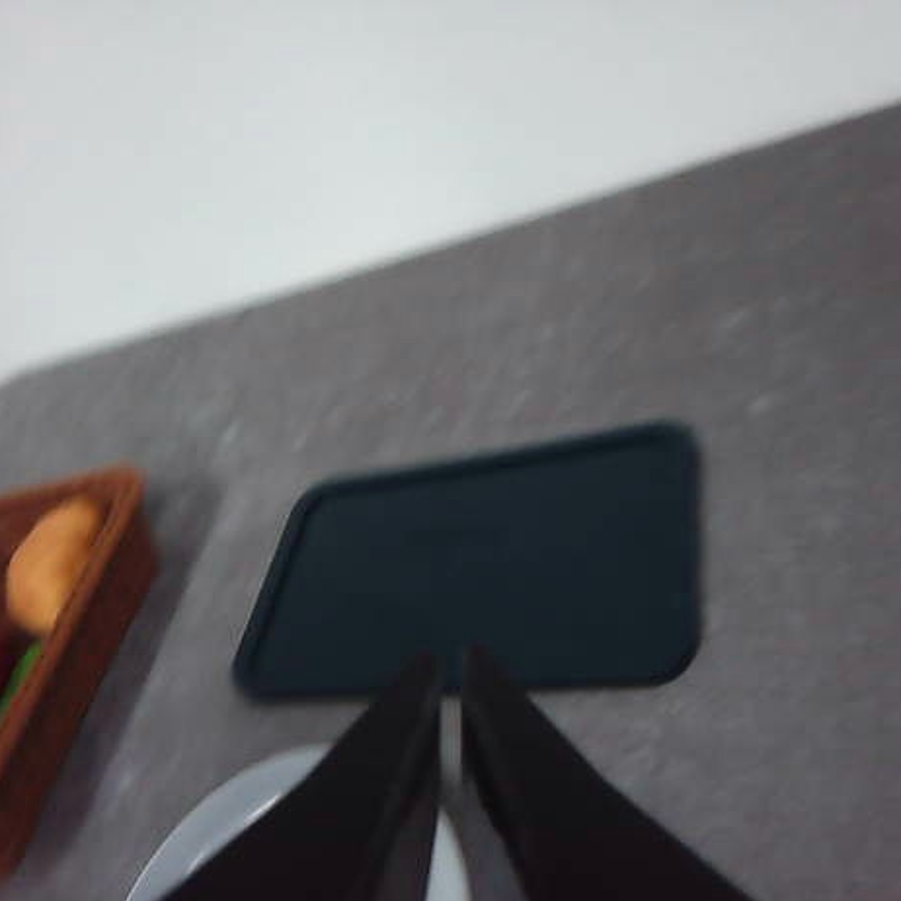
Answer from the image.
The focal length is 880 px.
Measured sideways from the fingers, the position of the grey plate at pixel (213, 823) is 116 mm left.
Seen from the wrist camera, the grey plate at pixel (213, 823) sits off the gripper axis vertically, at 253 mm down.
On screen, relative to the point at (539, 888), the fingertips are higher.
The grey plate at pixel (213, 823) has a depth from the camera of 439 mm.
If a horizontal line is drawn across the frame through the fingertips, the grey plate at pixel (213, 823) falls below it.
